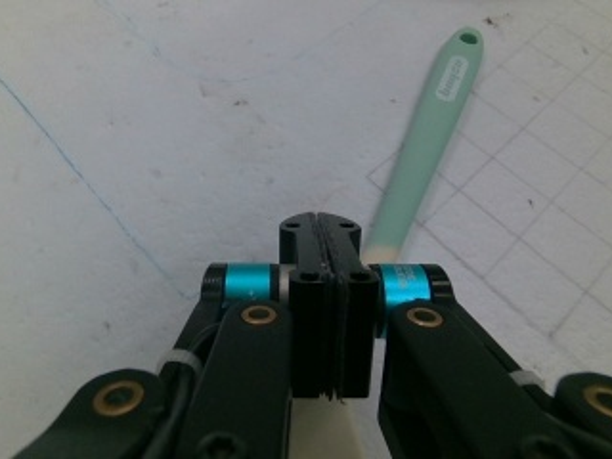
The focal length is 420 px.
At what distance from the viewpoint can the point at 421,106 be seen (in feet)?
0.497

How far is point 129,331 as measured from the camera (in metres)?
0.113

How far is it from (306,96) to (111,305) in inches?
3.92

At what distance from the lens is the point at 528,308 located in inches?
4.97

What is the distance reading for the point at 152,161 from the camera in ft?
0.454

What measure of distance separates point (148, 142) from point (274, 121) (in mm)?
45

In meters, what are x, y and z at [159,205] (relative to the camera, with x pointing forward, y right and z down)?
(0.131, -0.047, -0.008)

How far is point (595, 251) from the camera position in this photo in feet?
0.448

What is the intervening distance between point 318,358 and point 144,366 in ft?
0.198

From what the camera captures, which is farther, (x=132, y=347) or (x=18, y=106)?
(x=18, y=106)

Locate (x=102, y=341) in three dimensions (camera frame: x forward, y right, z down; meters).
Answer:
(0.112, -0.057, 0.031)

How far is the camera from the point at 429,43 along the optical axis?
6.82 inches

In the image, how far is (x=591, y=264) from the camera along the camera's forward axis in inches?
5.29

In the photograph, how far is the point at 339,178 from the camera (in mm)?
141

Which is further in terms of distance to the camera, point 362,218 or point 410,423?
point 362,218

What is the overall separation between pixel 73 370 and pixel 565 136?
179mm

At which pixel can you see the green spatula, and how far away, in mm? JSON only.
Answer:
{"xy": [429, 144], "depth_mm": 144}

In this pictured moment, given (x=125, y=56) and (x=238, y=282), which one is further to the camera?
(x=125, y=56)
